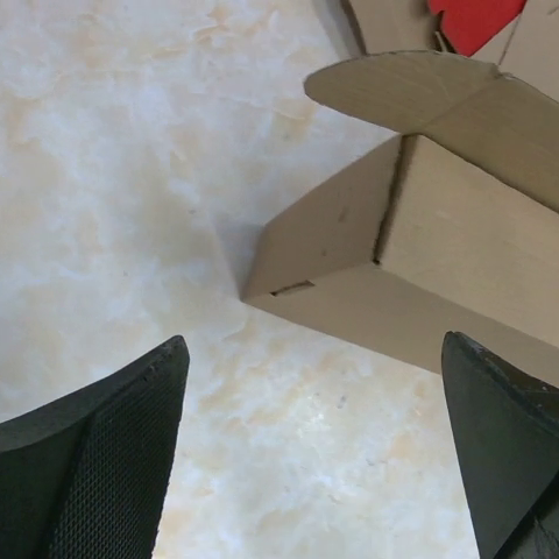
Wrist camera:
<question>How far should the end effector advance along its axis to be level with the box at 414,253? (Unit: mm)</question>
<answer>Estimated 58 mm.</answer>
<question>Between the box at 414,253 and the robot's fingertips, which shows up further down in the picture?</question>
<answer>In the picture, the robot's fingertips appear further down.</answer>
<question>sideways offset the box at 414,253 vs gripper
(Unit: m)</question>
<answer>About 0.038 m right, I think.</answer>
